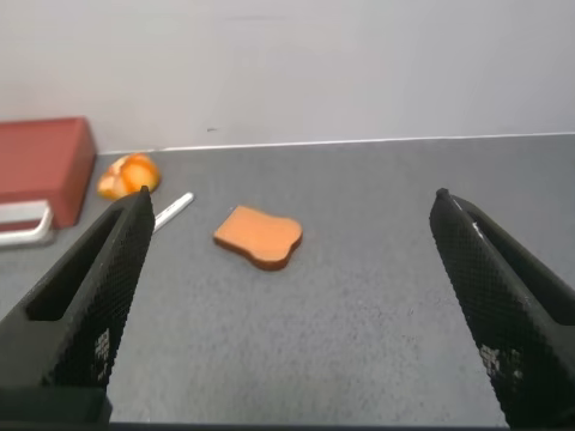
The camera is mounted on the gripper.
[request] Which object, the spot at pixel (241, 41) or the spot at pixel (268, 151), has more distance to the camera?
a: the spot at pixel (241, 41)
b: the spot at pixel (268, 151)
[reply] b
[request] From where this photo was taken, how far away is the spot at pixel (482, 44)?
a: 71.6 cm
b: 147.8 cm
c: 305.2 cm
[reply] a
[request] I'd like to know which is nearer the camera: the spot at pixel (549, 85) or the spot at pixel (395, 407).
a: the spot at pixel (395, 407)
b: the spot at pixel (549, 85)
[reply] a
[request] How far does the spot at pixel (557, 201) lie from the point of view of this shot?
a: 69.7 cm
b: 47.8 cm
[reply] a
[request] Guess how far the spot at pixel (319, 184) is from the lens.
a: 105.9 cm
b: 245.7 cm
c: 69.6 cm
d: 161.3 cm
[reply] c
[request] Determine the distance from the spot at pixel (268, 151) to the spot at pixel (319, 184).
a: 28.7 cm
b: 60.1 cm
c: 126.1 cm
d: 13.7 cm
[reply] d
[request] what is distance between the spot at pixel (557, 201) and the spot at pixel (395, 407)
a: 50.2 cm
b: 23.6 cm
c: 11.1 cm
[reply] a
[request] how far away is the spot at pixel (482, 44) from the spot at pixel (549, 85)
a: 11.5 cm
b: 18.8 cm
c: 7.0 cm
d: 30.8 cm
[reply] b
